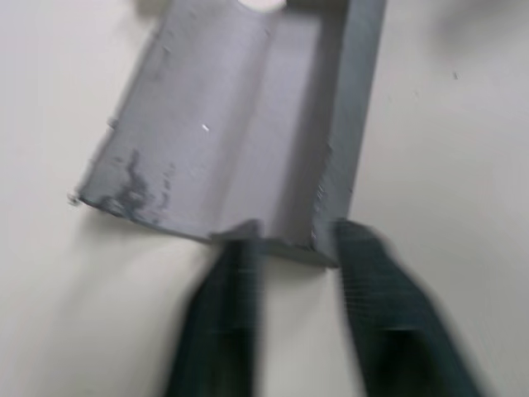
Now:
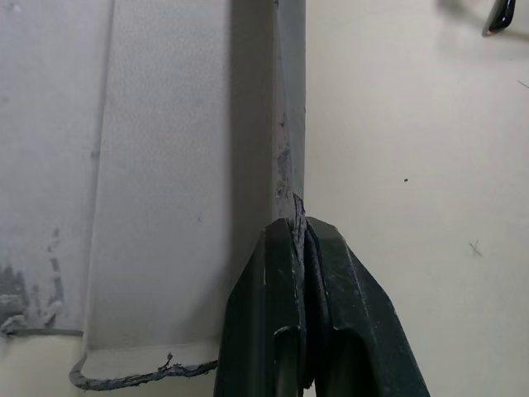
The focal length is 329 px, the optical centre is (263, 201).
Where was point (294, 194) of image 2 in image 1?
moved
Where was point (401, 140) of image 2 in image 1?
out of view
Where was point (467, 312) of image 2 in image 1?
out of view
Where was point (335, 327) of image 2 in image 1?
on the gripper
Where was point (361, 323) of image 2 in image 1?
on the gripper
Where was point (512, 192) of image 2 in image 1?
out of view
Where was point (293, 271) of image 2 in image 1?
on the gripper
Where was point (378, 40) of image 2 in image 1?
out of view
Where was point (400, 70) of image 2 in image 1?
out of view
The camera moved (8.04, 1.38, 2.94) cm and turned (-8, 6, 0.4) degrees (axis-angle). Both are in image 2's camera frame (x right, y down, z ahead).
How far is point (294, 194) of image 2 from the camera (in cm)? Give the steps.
Match in image 1: it moved, so can't triangulate
Estimated depth: about 9.1 cm
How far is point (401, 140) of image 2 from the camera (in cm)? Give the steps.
Match in image 1: out of view, so can't triangulate
Estimated depth: about 11.2 cm
